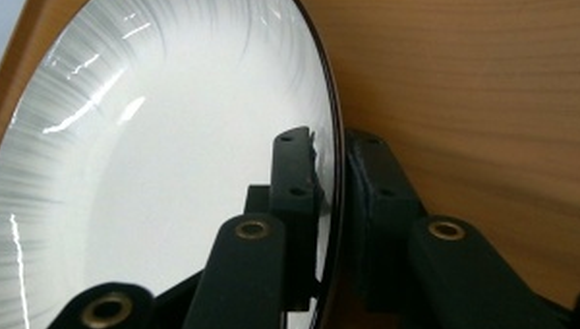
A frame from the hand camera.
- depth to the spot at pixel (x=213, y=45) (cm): 16
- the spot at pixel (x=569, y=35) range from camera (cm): 10
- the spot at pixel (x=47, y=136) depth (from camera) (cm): 19
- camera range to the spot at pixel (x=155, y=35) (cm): 18
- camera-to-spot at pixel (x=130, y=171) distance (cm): 18
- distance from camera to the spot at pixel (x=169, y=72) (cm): 18
